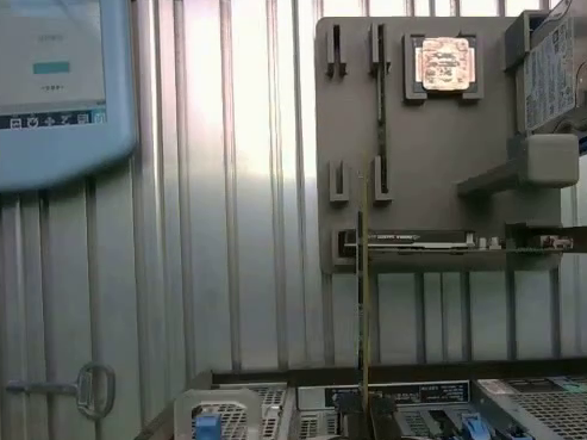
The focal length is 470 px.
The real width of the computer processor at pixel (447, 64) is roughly 45 millimetres.
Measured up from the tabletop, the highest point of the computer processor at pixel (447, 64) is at 23 millimetres.
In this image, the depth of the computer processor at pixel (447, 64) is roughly 382 millimetres.
